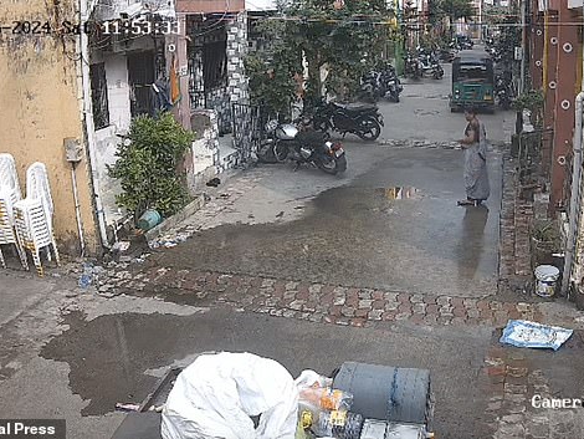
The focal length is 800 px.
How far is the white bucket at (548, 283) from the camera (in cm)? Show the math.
Edges: (547, 264), (547, 297)
Physical size ≈ 34.8 cm
Size in the image = 297 - 264 = 33 px
Distance = focal length × physical size / size in the image = 800 × 34.8 / 33 = 843.6 cm
